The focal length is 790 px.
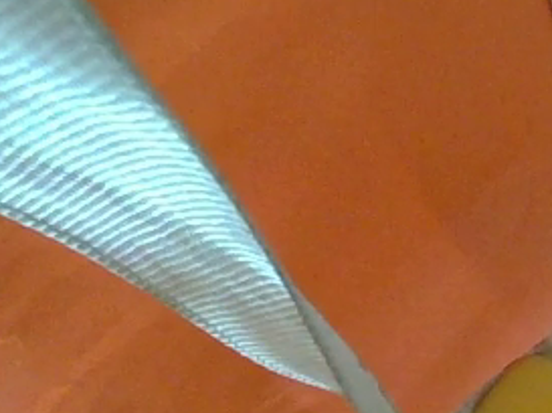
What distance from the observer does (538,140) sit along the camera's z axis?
0.487ft

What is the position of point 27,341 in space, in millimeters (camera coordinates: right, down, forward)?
(-33, 18, 112)

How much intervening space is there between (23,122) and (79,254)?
2.2 cm

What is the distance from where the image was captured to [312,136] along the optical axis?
0.399 ft

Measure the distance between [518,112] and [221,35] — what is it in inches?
2.45

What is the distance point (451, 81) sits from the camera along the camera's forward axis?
0.13m

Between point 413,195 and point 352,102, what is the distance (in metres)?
0.02

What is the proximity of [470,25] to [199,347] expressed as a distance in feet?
0.22

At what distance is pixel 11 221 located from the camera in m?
0.10

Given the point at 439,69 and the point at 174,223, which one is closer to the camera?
the point at 174,223

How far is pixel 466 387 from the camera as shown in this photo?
16.4cm

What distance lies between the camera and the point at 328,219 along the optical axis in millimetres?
129

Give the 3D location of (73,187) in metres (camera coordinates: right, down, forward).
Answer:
(-0.024, -0.002, 0.102)

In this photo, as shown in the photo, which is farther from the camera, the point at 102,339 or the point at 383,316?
the point at 383,316

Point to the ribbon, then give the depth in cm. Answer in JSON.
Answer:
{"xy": [47, 140], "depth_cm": 9.7}

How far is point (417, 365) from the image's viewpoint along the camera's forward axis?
0.501 feet

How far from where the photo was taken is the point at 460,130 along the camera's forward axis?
13.7 centimetres

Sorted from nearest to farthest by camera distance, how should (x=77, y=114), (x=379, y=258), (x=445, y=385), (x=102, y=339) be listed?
(x=77, y=114) < (x=102, y=339) < (x=379, y=258) < (x=445, y=385)
